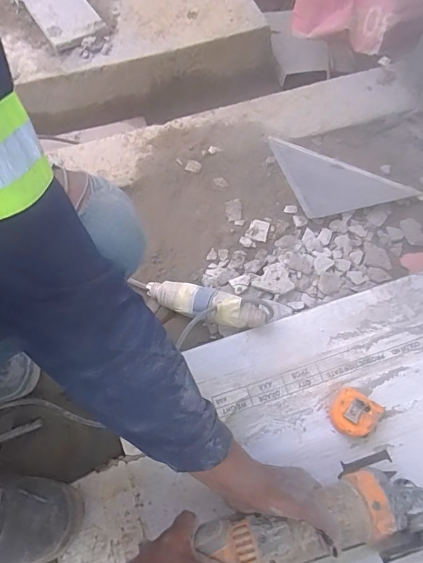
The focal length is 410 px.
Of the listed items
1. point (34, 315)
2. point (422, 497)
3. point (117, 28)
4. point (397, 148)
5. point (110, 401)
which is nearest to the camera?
point (34, 315)

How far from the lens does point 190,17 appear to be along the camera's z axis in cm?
106.2

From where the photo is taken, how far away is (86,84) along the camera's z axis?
1.03 m

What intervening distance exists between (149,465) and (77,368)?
0.32 m

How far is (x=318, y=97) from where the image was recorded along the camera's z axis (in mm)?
850

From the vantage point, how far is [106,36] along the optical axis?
102.6 centimetres

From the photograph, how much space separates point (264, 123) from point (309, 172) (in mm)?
167

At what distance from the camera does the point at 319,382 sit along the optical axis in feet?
1.86

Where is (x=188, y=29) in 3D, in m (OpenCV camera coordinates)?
(-0.058, -0.619, 1.046)

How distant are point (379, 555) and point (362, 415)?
165 millimetres

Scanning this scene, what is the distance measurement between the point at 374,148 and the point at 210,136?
320 millimetres

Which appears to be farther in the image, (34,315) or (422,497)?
(422,497)

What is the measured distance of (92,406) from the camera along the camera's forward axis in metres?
0.32

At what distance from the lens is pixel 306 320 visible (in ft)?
1.99

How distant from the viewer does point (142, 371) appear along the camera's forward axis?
0.31m

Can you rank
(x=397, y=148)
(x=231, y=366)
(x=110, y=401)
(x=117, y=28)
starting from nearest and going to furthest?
(x=110, y=401), (x=231, y=366), (x=397, y=148), (x=117, y=28)

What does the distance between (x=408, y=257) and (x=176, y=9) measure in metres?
0.87

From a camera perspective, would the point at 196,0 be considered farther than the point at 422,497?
Yes

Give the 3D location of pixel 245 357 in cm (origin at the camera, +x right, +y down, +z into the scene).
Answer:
(4.9, 11.0, 58.4)

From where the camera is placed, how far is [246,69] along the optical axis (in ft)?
3.61

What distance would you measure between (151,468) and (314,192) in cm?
51.9

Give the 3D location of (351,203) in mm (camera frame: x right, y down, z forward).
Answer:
(238, -132, 710)

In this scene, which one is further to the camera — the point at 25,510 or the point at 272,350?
the point at 272,350
